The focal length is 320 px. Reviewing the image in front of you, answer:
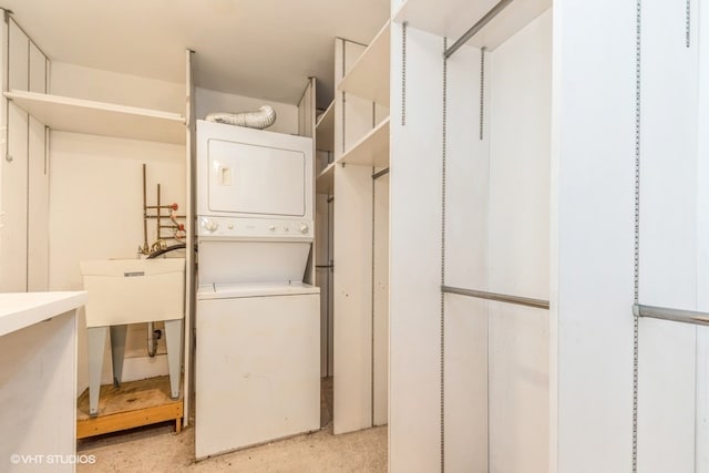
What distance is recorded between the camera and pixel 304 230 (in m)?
2.17

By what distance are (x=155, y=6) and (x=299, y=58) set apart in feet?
2.83

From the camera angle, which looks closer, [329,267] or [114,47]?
[114,47]

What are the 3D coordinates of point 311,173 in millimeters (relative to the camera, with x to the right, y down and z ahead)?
(-296, -438, 2232)

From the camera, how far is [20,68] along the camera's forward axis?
6.32ft

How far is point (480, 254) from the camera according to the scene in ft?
4.66

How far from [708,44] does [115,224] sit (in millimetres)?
3202

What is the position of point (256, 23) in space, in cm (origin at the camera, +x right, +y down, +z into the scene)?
(-58, -126, 191)

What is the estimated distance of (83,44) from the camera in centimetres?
210

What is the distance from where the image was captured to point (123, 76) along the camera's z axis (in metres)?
2.48

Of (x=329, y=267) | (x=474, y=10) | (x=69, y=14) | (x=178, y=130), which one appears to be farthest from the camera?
(x=329, y=267)

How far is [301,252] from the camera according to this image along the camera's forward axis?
2254 mm

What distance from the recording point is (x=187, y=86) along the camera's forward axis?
83.6 inches

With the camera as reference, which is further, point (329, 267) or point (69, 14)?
point (329, 267)

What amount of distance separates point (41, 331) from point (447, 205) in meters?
1.46

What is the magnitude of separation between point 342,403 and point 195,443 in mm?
870

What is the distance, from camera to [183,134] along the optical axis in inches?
94.7

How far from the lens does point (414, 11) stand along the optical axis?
4.12 feet

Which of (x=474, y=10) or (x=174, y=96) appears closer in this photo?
(x=474, y=10)

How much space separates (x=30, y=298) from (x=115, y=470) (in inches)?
54.8

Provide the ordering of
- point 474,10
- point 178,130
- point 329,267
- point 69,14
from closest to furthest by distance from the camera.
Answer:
1. point 474,10
2. point 69,14
3. point 178,130
4. point 329,267

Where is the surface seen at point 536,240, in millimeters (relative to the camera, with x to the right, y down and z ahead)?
(715, 17, 1264)

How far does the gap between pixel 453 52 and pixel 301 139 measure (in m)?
1.14
